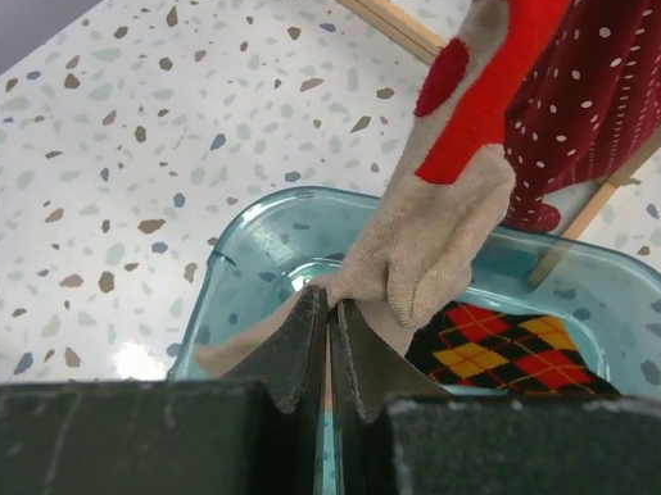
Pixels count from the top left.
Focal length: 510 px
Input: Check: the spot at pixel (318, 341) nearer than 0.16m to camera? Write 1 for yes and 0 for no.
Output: 1
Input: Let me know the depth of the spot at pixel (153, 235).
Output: 0.490m.
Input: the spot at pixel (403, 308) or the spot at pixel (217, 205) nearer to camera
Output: The spot at pixel (403, 308).
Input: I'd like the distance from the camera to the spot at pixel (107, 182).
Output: 0.512m.
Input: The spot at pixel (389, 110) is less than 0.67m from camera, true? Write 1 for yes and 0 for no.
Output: 1
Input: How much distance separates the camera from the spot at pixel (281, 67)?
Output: 0.548m.
